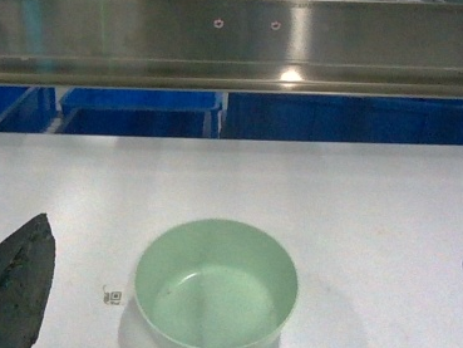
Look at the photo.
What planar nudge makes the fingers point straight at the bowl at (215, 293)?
Left: 0.015 m, down: 0.250 m

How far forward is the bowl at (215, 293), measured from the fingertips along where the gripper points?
0.201 m

